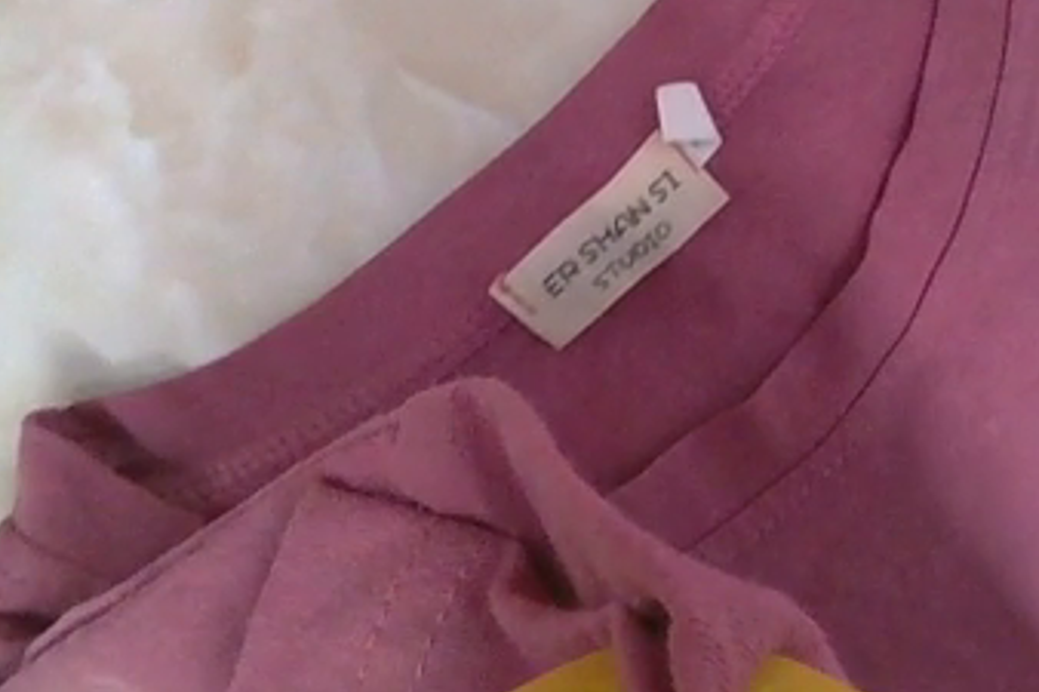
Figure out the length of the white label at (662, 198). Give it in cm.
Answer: 4.0
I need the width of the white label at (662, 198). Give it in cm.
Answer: 1.6
